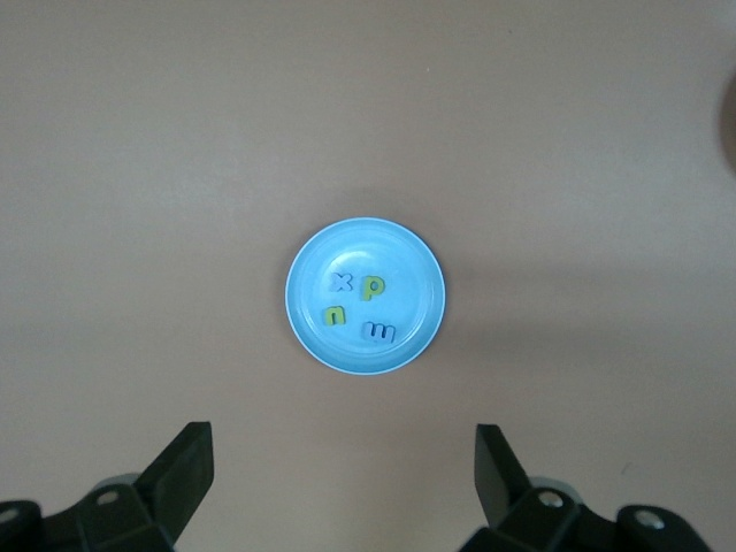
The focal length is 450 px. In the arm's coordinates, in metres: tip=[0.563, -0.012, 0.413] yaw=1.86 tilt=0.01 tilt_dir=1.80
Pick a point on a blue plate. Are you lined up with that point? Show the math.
Blue plate: pixel (365, 297)
Spot straight below the gripper: (359, 300)
Gap right in the image ≈ 0.007 m
Gap up in the image ≈ 0.004 m
Image right, in the arm's axes = (cos(yaw), sin(yaw)) = (cos(1.86), sin(1.86)) = (-0.285, 0.958)
Image up, in the arm's axes = (-sin(yaw), cos(yaw)) = (-0.958, -0.285)
Move = gap right × image right + gap up × image up = 0.007 × (-0.285, 0.958) + 0.004 × (-0.958, -0.285) = (-0.006, 0.006) m
Goal = tip + move = (0.563, -0.012) + (-0.006, 0.006) = (0.557, -0.006) m
Length of the move = √((-0.006)² + 0.006²) = 0.008 m
Lined up (within 0.02 m)? 0.008 < 0.02, so yes
